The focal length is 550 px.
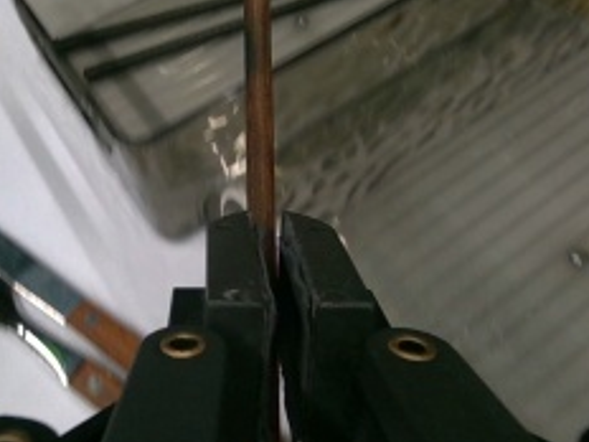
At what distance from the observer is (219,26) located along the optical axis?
0.29 meters

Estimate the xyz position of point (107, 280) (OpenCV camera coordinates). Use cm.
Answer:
(-8.1, 2.6, 23.0)

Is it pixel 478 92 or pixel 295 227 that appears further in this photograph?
pixel 478 92

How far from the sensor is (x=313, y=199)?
229 millimetres

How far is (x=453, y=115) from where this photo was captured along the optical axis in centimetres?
26.2

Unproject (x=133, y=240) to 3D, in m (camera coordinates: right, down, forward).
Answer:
(-0.072, 0.009, 0.239)

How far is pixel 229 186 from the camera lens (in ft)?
0.75

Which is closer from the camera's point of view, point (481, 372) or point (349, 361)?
point (349, 361)

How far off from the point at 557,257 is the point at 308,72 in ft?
0.43

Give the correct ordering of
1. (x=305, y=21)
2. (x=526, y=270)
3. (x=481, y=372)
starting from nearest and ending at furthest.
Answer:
(x=481, y=372)
(x=526, y=270)
(x=305, y=21)

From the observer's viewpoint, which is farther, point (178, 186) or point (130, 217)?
point (130, 217)

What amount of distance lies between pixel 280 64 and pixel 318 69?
0.02 metres

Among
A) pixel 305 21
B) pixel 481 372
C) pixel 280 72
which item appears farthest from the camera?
pixel 305 21

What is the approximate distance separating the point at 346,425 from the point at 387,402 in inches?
0.58

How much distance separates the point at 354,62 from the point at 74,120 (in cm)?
14.7

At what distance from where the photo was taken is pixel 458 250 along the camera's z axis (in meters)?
0.24

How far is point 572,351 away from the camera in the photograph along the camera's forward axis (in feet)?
0.74

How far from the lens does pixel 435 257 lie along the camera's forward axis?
241 millimetres

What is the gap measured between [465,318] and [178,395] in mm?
188

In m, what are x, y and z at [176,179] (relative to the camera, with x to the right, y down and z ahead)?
(-0.044, -0.015, 0.199)

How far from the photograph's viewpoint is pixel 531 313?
23.1 centimetres

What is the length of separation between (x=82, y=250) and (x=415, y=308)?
143 millimetres

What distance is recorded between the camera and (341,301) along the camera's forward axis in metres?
0.07
